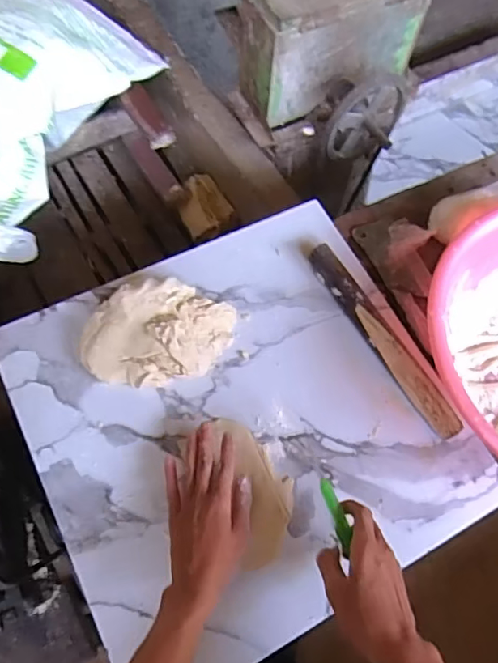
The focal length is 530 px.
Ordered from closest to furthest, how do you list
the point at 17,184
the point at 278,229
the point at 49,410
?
the point at 49,410, the point at 278,229, the point at 17,184

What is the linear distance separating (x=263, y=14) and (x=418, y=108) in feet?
4.317

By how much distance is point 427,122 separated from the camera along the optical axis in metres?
2.065

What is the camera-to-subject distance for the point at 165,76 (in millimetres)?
1219

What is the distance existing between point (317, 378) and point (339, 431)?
0.076m

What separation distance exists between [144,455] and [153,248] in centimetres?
69.0

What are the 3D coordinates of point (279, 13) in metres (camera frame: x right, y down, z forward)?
(0.053, -0.534, 0.905)

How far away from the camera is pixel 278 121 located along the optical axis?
108.8 centimetres

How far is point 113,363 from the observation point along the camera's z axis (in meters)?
0.667

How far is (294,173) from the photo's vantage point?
1.179 metres

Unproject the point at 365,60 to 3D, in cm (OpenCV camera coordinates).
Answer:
(23.9, -55.3, 108.4)

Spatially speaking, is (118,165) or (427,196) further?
(118,165)

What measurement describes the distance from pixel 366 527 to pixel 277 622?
165mm

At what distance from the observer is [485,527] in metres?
1.635

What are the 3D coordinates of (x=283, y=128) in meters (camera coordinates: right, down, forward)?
(0.072, -0.420, 1.110)

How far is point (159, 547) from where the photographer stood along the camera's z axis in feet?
1.966

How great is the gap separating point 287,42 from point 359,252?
0.423m

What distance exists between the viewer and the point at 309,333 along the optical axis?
28.35 inches

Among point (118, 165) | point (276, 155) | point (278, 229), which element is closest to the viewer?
point (278, 229)

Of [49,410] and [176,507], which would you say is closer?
[176,507]

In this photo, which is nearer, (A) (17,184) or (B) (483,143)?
(A) (17,184)

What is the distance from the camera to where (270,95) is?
1.027 m

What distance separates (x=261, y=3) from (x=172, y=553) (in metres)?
0.879
